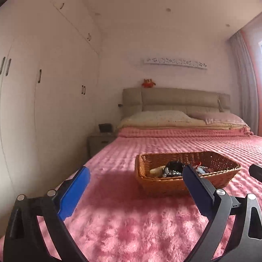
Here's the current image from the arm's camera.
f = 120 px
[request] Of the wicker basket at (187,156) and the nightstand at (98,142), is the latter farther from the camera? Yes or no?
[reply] yes
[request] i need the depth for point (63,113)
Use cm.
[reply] Looks like 120.8 cm.
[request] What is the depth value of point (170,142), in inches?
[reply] That's 32.5 in.
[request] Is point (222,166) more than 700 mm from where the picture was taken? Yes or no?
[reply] no
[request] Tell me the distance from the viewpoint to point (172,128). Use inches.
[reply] Its depth is about 48.5 in.
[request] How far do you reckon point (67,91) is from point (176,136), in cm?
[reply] It's about 124.8 cm.
